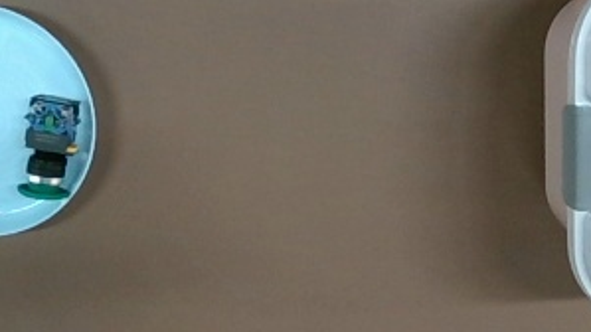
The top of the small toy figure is 1.3 inches above the table.
